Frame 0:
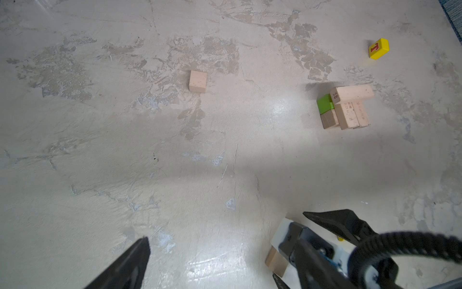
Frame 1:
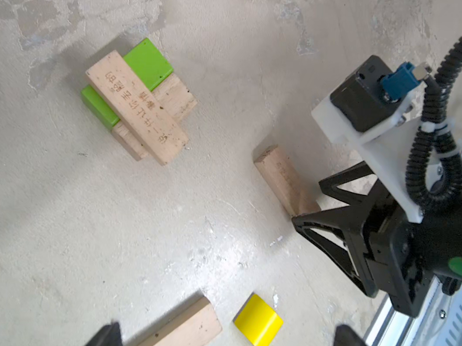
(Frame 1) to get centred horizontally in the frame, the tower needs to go right.
